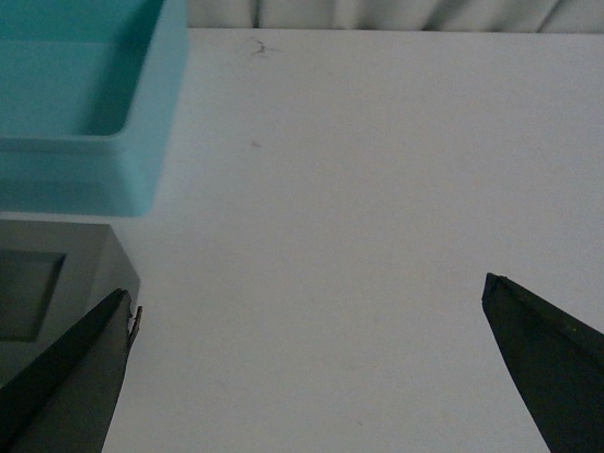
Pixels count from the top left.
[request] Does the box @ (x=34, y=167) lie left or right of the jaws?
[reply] Left.
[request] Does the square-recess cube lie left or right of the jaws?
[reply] Left.
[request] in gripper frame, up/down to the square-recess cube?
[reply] Down 3.8 inches.
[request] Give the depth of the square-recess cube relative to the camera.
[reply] About 9.1 inches.
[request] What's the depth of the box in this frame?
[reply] About 11.4 inches.
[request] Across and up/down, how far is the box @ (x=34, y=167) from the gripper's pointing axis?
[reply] Left 6.1 inches, down 2.3 inches.
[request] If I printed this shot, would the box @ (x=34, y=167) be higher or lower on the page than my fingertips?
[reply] Higher.
